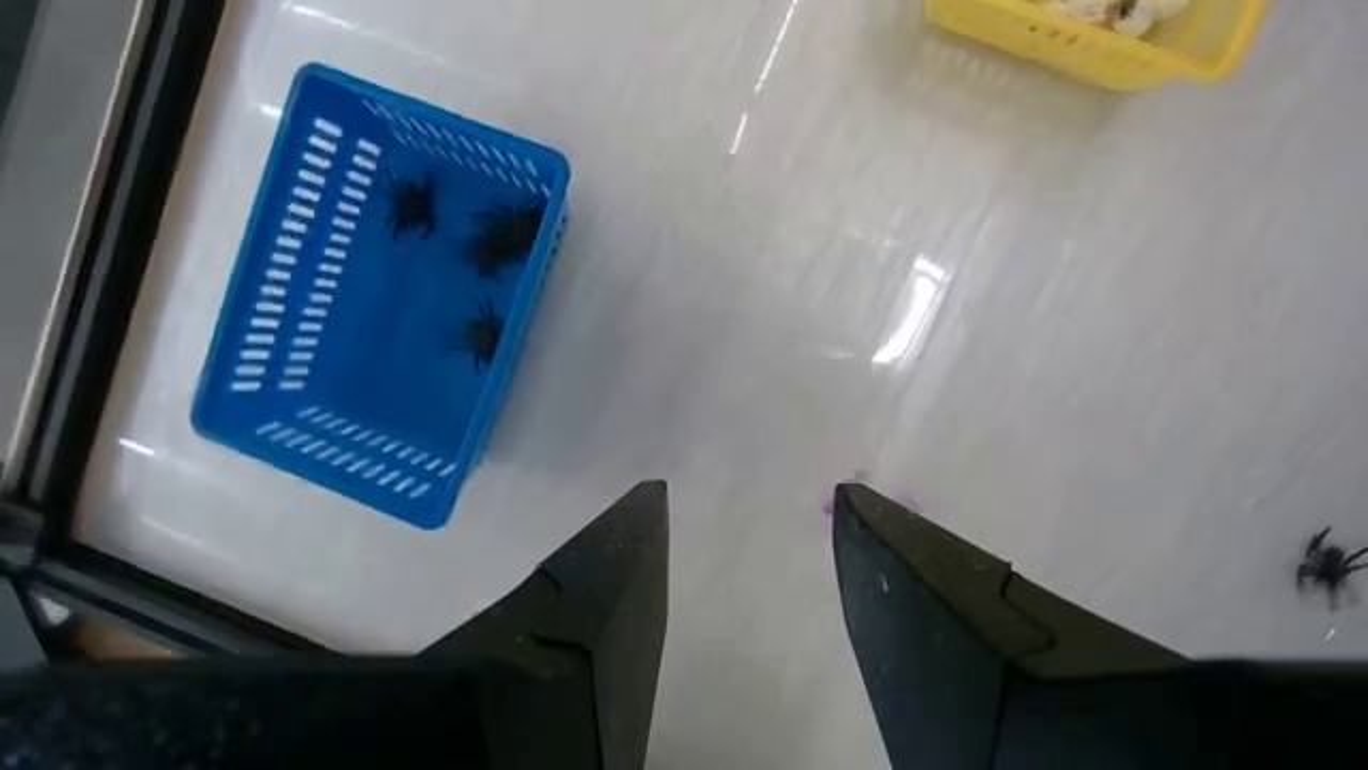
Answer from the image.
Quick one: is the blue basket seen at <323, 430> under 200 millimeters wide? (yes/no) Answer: yes
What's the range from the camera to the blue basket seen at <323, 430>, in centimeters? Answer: 30.1
